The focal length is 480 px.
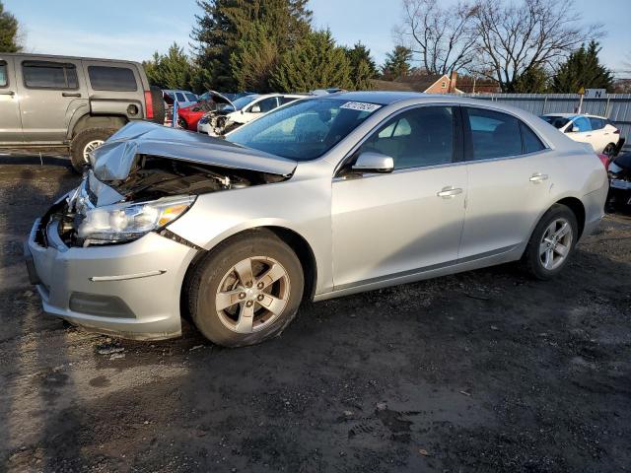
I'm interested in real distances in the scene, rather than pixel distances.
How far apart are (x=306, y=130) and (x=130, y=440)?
2435 mm

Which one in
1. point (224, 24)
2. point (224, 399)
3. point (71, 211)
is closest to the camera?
point (224, 399)

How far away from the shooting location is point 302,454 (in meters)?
2.24

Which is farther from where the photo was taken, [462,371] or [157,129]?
[157,129]

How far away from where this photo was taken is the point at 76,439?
2.28 m

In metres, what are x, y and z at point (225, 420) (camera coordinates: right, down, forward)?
(-0.46, 0.94, 2.46)

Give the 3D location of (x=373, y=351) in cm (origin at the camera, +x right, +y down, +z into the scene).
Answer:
(38, 76, 319)

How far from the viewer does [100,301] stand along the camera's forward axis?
272cm

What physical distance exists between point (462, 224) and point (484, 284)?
3.10ft

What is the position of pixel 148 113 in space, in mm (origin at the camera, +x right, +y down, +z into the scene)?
(-3165, -2325, 9156)

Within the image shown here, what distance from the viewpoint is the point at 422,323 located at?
360cm

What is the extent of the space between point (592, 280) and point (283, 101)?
12.6 m

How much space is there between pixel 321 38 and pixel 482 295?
3095cm

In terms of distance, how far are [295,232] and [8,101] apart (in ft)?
24.7

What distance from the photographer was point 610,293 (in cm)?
440

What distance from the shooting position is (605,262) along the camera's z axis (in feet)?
17.2

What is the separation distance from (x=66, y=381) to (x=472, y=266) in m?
3.07

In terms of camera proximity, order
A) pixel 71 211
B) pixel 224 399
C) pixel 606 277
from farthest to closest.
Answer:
pixel 606 277
pixel 71 211
pixel 224 399

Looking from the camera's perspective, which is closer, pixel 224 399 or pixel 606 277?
pixel 224 399

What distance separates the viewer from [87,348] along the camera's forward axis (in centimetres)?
308

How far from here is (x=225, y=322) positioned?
2.99 metres

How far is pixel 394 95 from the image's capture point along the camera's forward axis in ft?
12.7
